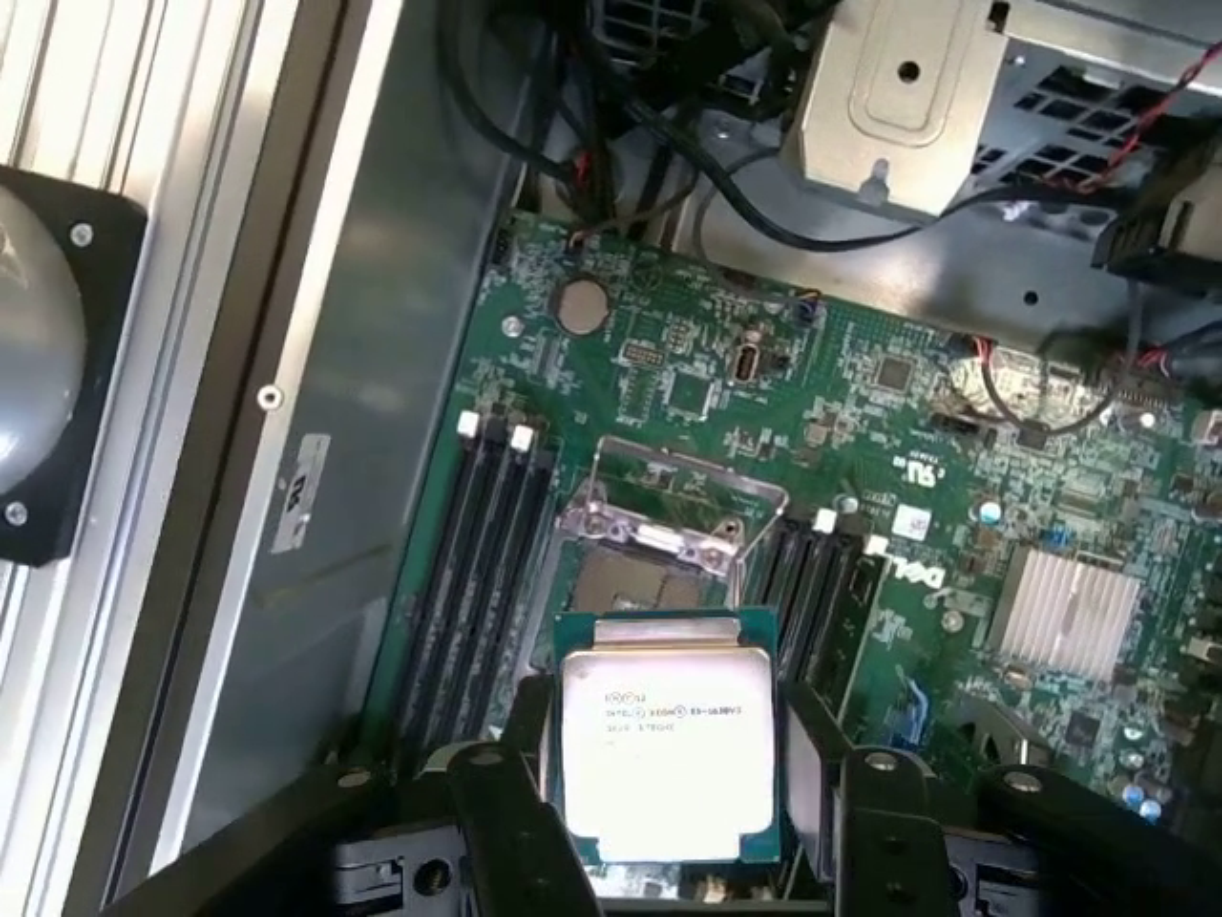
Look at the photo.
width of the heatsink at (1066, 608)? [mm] That'd be about 47 millimetres.
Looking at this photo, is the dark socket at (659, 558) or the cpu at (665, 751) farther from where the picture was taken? That's the dark socket.
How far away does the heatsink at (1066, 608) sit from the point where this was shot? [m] Depth: 0.280 metres.
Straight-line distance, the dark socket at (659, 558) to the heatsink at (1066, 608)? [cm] About 15.4 centimetres, straight-line.
